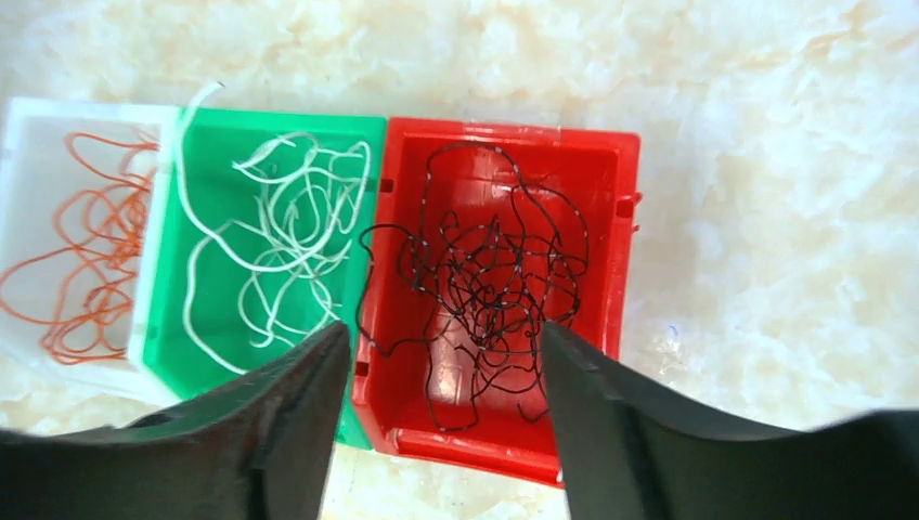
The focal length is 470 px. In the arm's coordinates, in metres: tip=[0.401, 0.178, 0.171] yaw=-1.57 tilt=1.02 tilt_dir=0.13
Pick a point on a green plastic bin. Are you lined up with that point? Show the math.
Green plastic bin: pixel (228, 132)
Going straight down, the gripper lands at: (498, 327)
Gap right in the picture ≈ -0.135 m
Gap up in the picture ≈ 0.102 m
Picture right, in the arm's axes = (cos(yaw), sin(yaw)) = (cos(-1.57), sin(-1.57)) = (0.001, -1.000)
Picture up, in the arm's axes = (-sin(yaw), cos(yaw)) = (1.000, 0.001)
Move = gap right × picture right + gap up × picture up = -0.135 × (0.001, -1.000) + 0.102 × (1.000, 0.001) = (0.102, 0.135) m
New position = tip + move = (0.401, 0.178) + (0.102, 0.135) = (0.503, 0.313) m
Length of the move = √(0.102² + 0.135²) = 0.169 m
Lined up (within 0.02 m)? 0.169 ≥ 0.02, so no
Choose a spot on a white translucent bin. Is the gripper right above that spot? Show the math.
White translucent bin: pixel (42, 176)
Going straight down, the gripper lands at: (498, 327)
Gap right in the picture ≈ -0.274 m
Gap up in the picture ≈ 0.091 m
Picture right, in the arm's axes = (cos(yaw), sin(yaw)) = (cos(-1.57), sin(-1.57)) = (0.001, -1.000)
Picture up, in the arm's axes = (-sin(yaw), cos(yaw)) = (1.000, 0.001)
Move = gap right × picture right + gap up × picture up = -0.274 × (0.001, -1.000) + 0.091 × (1.000, 0.001) = (0.091, 0.274) m
New position = tip + move = (0.401, 0.178) + (0.091, 0.274) = (0.492, 0.452) m
Length of the move = √(0.091² + 0.274²) = 0.289 m
Lined up (within 0.02 m)? 0.289 ≥ 0.02, so no
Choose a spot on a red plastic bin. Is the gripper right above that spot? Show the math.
Red plastic bin: pixel (579, 161)
Going straight down, the gripper lands at: (498, 327)
Gap right in the picture ≈ 0.046 m
Gap up in the picture ≈ 0.078 m
Picture right, in the arm's axes = (cos(yaw), sin(yaw)) = (cos(-1.57), sin(-1.57)) = (0.001, -1.000)
Picture up, in the arm's axes = (-sin(yaw), cos(yaw)) = (1.000, 0.001)
Move = gap right × picture right + gap up × picture up = 0.046 × (0.001, -1.000) + 0.078 × (1.000, 0.001) = (0.078, -0.046) m
New position = tip + move = (0.401, 0.178) + (0.078, -0.046) = (0.479, 0.132) m
Length of the move = √(0.078² + (-0.046)²) = 0.091 m
Lined up (within 0.02 m)? 0.091 ≥ 0.02, so no
